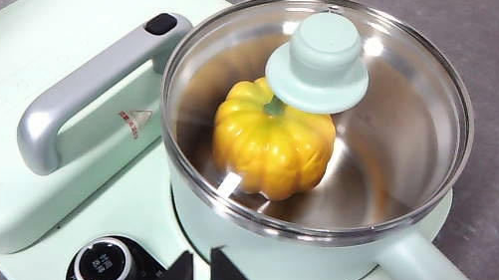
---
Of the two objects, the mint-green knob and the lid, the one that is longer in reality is the lid.
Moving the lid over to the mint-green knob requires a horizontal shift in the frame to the left.
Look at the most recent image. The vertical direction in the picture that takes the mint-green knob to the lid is down.
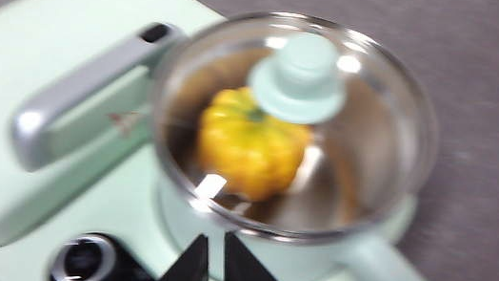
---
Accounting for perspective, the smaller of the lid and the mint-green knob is the mint-green knob.
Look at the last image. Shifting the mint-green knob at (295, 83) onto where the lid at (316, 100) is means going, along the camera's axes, 0.012 m to the right, 0.007 m down and 0.009 m forward.
